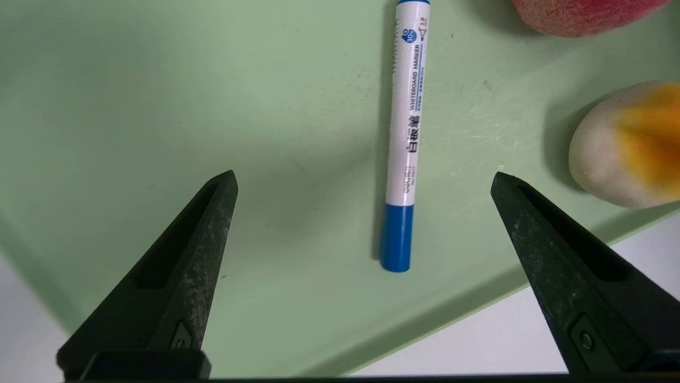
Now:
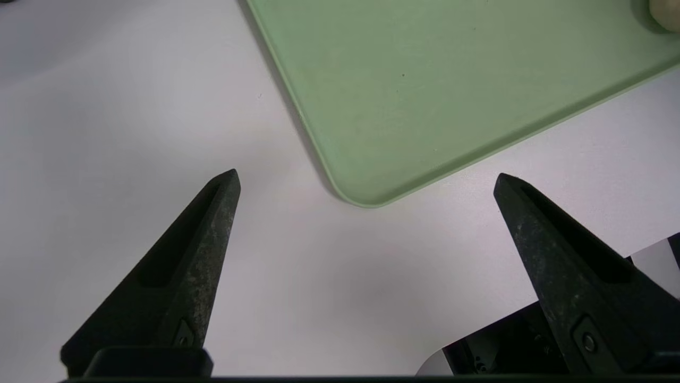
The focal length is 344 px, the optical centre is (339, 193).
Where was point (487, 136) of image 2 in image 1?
[349, 338]
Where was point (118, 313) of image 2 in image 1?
on the gripper
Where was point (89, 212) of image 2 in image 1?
out of view
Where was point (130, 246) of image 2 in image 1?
out of view
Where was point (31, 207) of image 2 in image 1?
out of view
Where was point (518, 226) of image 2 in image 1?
on the gripper
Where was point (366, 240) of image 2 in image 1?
out of view
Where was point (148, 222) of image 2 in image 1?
out of view
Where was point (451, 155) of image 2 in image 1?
[303, 363]
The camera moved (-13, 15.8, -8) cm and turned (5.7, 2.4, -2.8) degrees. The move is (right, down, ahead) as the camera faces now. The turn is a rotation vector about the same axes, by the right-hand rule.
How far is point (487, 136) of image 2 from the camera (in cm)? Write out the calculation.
Same point in image 1: (349, 338)
Lens distortion: small
With the camera's turn undone = (349, 338) rotated by (-5.7, -2.4, 2.8) degrees = (326, 380)
Parallax in y = 380 - 136 = 244 px
Pixels from centre = 380 - 193 = 187 px
Depth = (focal length × move down - pixels from centre × move ahead) / parallax = (344 × 15.8 - 187 × (-8)) / 244 = (5435.2 - (-1496)) / 244 = 6931.2 / 244 = 28.4 cm
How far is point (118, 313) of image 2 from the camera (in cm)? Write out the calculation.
Same point in image 1: it moves with the camera, so can't triangulate
Estimated depth ≈ 6.8 cm
